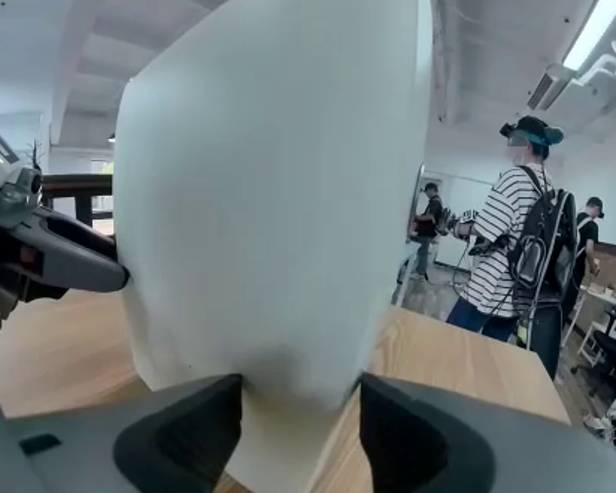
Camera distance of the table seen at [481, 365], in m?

Roughly 0.335 m

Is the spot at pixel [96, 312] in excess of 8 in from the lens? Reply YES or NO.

YES

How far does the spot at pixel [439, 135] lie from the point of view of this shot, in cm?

Roughly 487.6 cm

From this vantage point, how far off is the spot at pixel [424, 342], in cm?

Roughly 40.3 cm

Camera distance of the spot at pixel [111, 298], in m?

Roughly 0.369 m

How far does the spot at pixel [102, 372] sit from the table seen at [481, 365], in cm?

Roughly 62.0 cm

